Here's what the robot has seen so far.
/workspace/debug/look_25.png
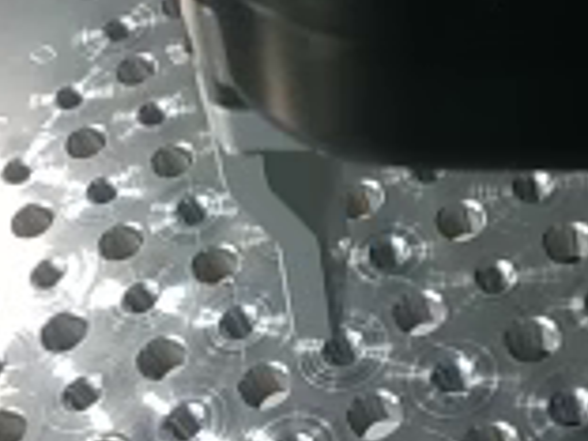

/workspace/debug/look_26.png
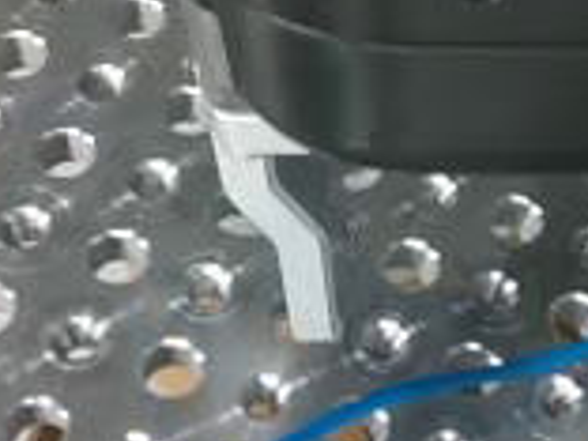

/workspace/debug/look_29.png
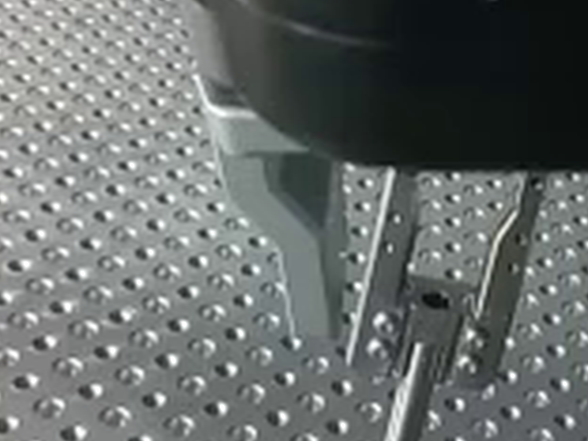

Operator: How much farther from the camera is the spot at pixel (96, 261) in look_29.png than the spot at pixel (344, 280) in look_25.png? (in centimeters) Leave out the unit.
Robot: 23.9
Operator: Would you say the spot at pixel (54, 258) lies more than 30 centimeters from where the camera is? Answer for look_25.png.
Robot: No
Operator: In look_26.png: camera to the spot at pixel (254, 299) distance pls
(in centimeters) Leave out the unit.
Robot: 17.6
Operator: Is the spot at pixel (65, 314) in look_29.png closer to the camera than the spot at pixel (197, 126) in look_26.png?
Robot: No
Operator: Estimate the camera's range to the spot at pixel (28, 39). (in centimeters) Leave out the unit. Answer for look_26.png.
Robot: 19.5
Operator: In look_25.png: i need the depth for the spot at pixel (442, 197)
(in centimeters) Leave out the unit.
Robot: 20.6
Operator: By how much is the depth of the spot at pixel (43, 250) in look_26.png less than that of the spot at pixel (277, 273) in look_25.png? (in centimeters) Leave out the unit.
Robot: 2.8
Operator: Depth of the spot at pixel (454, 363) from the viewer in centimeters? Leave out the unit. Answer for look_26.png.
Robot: 17.3
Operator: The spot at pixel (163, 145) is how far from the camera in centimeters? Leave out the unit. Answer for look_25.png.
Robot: 23.3
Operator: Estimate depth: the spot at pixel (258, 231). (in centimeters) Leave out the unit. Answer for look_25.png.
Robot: 21.3
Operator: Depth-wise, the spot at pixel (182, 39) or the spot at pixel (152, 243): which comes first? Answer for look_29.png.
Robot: spot at pixel (152, 243)
